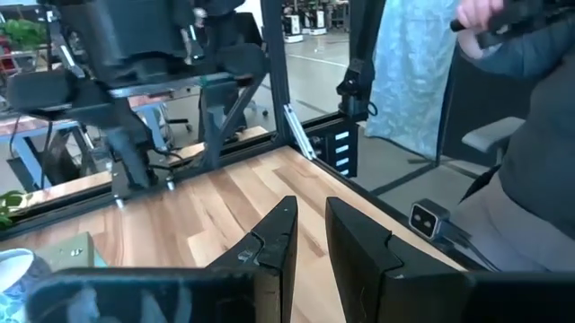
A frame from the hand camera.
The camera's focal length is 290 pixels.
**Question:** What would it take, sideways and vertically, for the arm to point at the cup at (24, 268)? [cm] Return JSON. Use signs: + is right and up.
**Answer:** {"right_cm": -20.6, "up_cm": -9.0}

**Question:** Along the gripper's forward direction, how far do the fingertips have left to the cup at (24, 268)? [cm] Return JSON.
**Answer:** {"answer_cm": 7.7}

